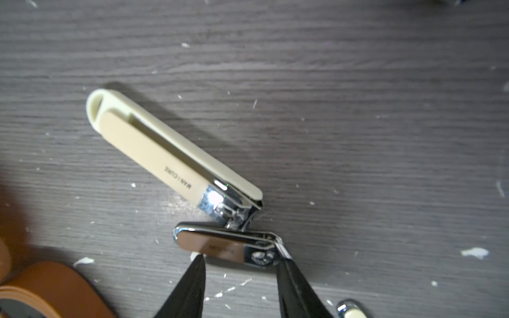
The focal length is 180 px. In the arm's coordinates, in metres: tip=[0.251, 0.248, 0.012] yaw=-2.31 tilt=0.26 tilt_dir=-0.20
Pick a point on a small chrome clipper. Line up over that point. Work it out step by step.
Small chrome clipper: at (220, 247)
Spot straight below the gripper: (249, 261)
Error right in the image ≈ -0.014 m
Error up in the image ≈ 0.010 m
Image right, in the arm's axes = (cos(yaw), sin(yaw)) = (cos(-2.31), sin(-2.31)) = (-0.674, -0.739)
Image up, in the arm's axes = (-sin(yaw), cos(yaw)) = (0.739, -0.674)
Move = error right × image right + error up × image up = -0.014 × (-0.674, -0.739) + 0.010 × (0.739, -0.674) = (0.017, 0.004) m
Goal = tip + move = (0.251, 0.248) + (0.017, 0.004) = (0.268, 0.252) m
Distance to move = √(0.017² + 0.004²) = 0.017 m
Lined up before moving (within 0.02 m)? 0.017 < 0.02, so yes
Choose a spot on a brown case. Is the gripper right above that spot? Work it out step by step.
Brown case: at (52, 286)
Spot straight below the gripper: (249, 261)
Error right in the image ≈ -0.113 m
Error up in the image ≈ -0.019 m
Image right, in the arm's axes = (cos(yaw), sin(yaw)) = (cos(-2.31), sin(-2.31)) = (-0.674, -0.739)
Image up, in the arm's axes = (-sin(yaw), cos(yaw)) = (0.739, -0.674)
Move = error right × image right + error up × image up = -0.113 × (-0.674, -0.739) + (-0.019) × (0.739, -0.674) = (0.062, 0.096) m
Goal = tip + move = (0.251, 0.248) + (0.062, 0.096) = (0.313, 0.344) m
Distance to move = √(0.062² + 0.096²) = 0.114 m
Lined up (within 0.02 m)? 0.114 ≥ 0.02, so no
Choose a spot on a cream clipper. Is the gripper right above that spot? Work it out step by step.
Cream clipper: at (165, 154)
Spot straight below the gripper: (249, 261)
Error right in the image ≈ -0.034 m
Error up in the image ≈ 0.056 m
Image right, in the arm's axes = (cos(yaw), sin(yaw)) = (cos(-2.31), sin(-2.31)) = (-0.674, -0.739)
Image up, in the arm's axes = (-sin(yaw), cos(yaw)) = (0.739, -0.674)
Move = error right × image right + error up × image up = -0.034 × (-0.674, -0.739) + 0.056 × (0.739, -0.674) = (0.064, -0.013) m
Goal = tip + move = (0.251, 0.248) + (0.064, -0.013) = (0.315, 0.235) m
Distance to move = √(0.064² + (-0.013)²) = 0.065 m
Lined up (within 0.02 m)? 0.065 ≥ 0.02, so no
